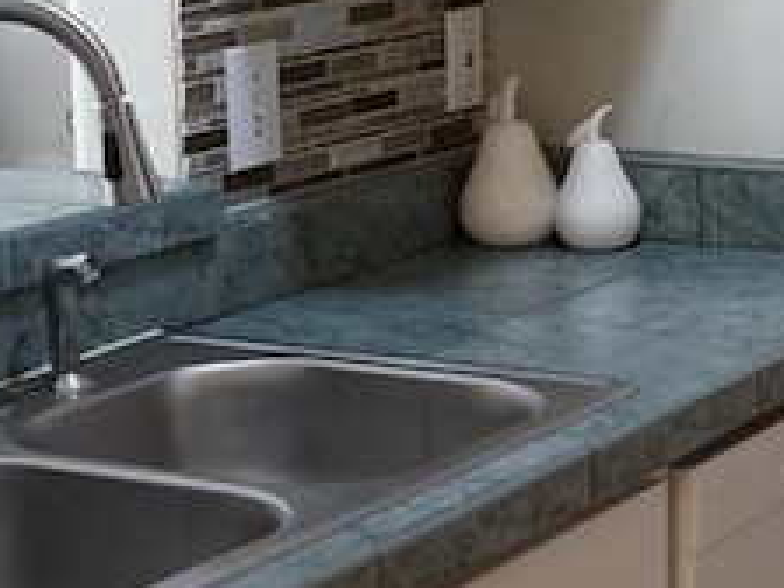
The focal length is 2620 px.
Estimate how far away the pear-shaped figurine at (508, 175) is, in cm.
306.5
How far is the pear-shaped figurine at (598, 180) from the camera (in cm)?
301.6
